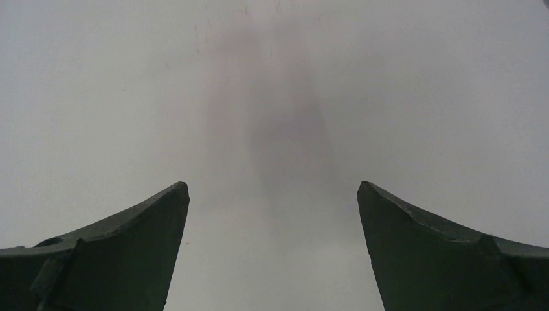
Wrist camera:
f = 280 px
the surface at [70, 219] vs the surface at [369, 298], which is further away
[A] the surface at [369, 298] [B] the surface at [70, 219]
-> [B]
What is the depth value of the surface at [104, 120]?
[A] 90 centimetres [B] 15 centimetres [C] 50 centimetres [D] 28 centimetres
-> [D]
whats closer to the camera the surface at [158, 273] or the surface at [404, 128]
[A] the surface at [404, 128] [B] the surface at [158, 273]
-> [B]
What's the camera's distance to the surface at [298, 156]?
[A] 23 centimetres [B] 44 centimetres [C] 12 centimetres
-> [A]
How far from the surface at [158, 273] is the surface at [369, 298]?
[A] 5 centimetres [B] 24 centimetres [C] 15 centimetres [D] 9 centimetres
-> [C]
Tell me how far into the scene the surface at [358, 164] sits, measured from the camera.
[A] 22 centimetres [B] 38 centimetres
-> [A]
